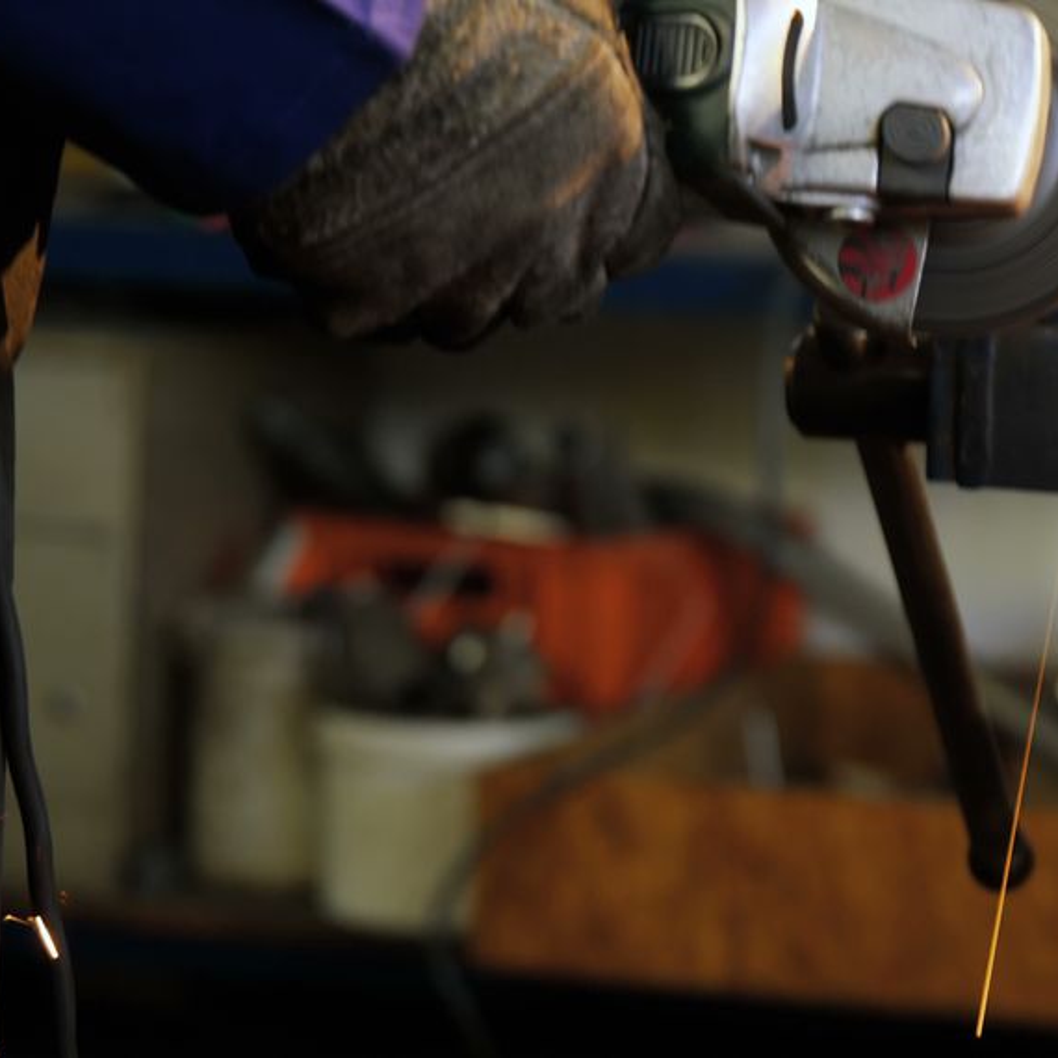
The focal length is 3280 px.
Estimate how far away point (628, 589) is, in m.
2.13
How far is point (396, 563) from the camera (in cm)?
220.8
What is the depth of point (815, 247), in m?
1.20
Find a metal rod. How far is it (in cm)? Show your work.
Position in the image: (947, 663)
Edges: (878, 438), (1014, 884)
Size in pixels = √((1014 - 878)² + (884 - 438)²) = 466 px
Physical size ≈ 18.7 cm
Distance = focal length · physical size / size in pixels = 3280 · 18.7 / 466 = 131.6 cm
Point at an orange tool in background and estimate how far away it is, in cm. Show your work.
Position in the image: (563, 600)
Edges: (271, 552), (800, 635)
Size in pixels = √((800 - 271)² + (635 - 552)²) = 535 px
Physical size ≈ 35.5 cm
Distance = focal length · physical size / size in pixels = 3280 · 35.5 / 535 = 217.6 cm
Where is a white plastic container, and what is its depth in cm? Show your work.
Position in the image: (253, 752)
Edges: (249, 606), (255, 888)
Size in pixels = √((255 - 249)² + (888 - 606)²) = 282 px
Physical size ≈ 18.4 cm
Distance = focal length · physical size / size in pixels = 3280 · 18.4 / 282 = 214.0 cm
